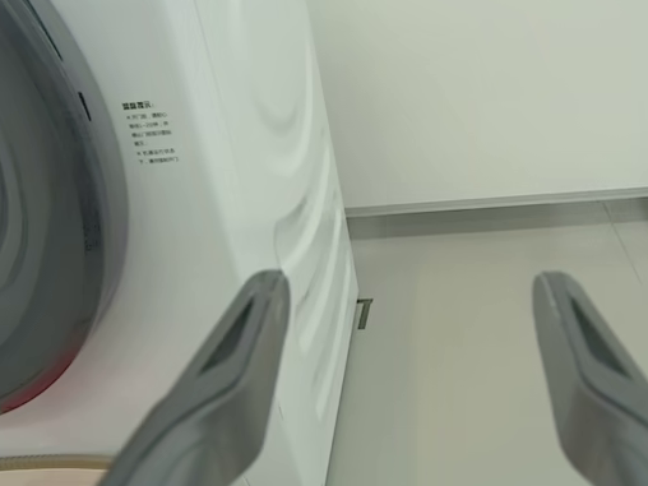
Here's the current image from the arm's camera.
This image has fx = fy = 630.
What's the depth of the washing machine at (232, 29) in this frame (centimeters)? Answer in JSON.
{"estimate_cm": 53.9}

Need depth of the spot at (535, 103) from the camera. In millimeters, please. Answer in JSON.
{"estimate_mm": 1027}

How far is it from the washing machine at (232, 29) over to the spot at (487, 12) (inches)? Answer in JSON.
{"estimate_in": 22.8}

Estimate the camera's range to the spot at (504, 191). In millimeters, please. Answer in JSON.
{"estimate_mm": 1104}

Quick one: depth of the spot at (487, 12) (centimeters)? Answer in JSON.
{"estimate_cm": 97.9}

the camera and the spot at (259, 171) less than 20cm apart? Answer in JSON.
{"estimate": false}

